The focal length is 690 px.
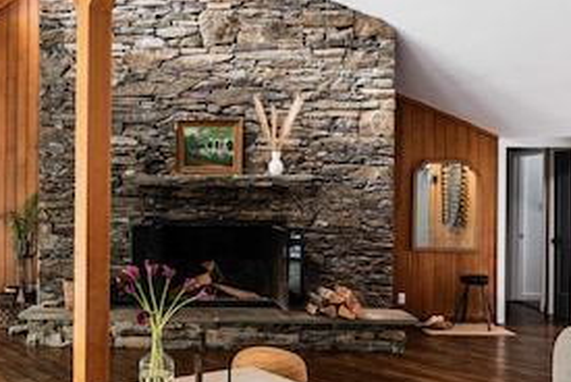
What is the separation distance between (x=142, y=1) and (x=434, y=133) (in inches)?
132

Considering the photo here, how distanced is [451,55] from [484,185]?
1.83m

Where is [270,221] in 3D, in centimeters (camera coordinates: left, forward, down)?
(15, 618, 27)

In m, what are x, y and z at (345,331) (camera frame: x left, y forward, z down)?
(-0.47, 5.80, 1.15)

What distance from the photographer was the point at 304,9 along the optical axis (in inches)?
246

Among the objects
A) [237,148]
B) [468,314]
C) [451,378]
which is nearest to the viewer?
[451,378]

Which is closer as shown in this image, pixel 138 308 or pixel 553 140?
pixel 138 308

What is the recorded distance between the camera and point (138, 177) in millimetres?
5722

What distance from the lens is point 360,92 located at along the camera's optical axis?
631 centimetres

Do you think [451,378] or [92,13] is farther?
[451,378]

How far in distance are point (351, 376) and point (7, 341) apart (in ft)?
9.44

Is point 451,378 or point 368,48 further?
point 368,48

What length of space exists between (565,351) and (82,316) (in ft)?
8.15

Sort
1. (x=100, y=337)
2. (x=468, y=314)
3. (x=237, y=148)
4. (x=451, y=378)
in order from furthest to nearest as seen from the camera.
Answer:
(x=468, y=314), (x=237, y=148), (x=451, y=378), (x=100, y=337)

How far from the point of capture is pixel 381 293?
6322mm

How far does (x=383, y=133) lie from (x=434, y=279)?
1911 mm

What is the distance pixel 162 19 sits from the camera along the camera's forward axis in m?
5.99

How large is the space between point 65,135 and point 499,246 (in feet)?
14.7

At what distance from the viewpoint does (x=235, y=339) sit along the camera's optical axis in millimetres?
5661

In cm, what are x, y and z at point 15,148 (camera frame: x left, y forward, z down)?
(283, 691, -45)

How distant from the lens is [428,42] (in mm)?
6210

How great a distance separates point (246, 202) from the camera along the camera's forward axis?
6136 mm

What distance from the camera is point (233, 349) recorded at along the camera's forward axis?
5.61 m
